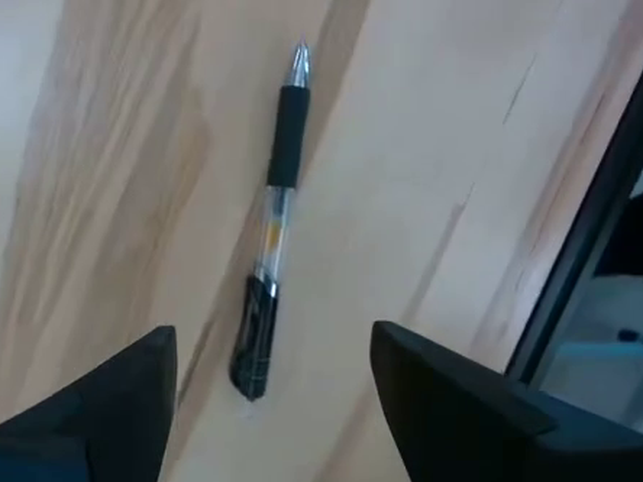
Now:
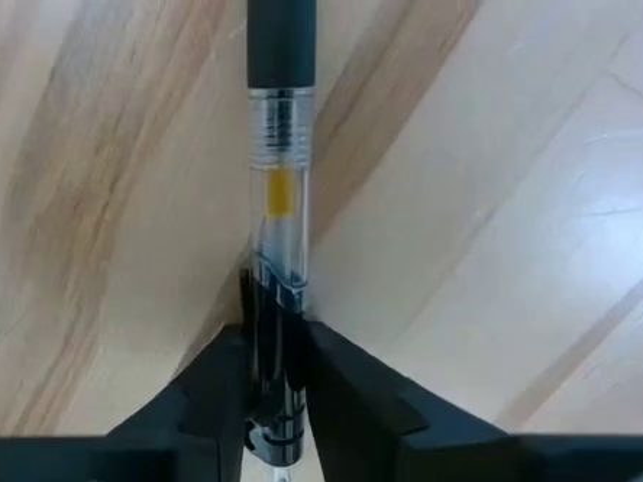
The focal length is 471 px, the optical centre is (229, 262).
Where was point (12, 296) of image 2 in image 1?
[98, 313]
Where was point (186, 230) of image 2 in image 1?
[193, 264]
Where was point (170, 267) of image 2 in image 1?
[185, 285]
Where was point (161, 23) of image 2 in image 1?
[175, 167]
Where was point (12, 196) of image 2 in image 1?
[101, 255]
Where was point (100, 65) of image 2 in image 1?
[147, 187]
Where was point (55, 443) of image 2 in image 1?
on the gripper
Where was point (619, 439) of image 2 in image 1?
on the gripper
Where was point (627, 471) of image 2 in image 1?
on the gripper
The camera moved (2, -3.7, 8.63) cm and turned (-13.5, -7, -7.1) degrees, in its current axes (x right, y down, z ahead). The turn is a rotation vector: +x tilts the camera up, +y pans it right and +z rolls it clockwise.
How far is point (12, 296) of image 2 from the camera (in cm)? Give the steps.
In image 1: (98, 313)
Lens distortion: small
With the camera's turn undone = (98, 313) rotated by (13.5, 7, 7.1) degrees = (159, 189)
Parallax in x = 159 - 12 = 147 px
Pixels from centre = 159 - 229 = -70 px
Depth = (focal length * move right - pixels from centre * move ahead) / parallax = (471 * 2 - (-70) * 8.63) / 147 = (942 - (-604.1)) / 147 = 1546.1 / 147 = 10.5 cm
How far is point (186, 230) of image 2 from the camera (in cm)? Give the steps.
In image 1: (193, 264)
Lens distortion: small
With the camera's turn undone = (193, 264) rotated by (13.5, 7, 7.1) degrees = (258, 150)
Parallax in y = 150 - 230 = -80 px
Pixels from centre = 150 - 262 = -112 px
Depth = (focal length * move down - pixels from centre * move ahead) / parallax = (471 * (-3.7) - (-112) * 8.63) / (-80) = (-1742.7 - (-966.56)) / (-80) = -776.14 / (-80) = 9.7 cm
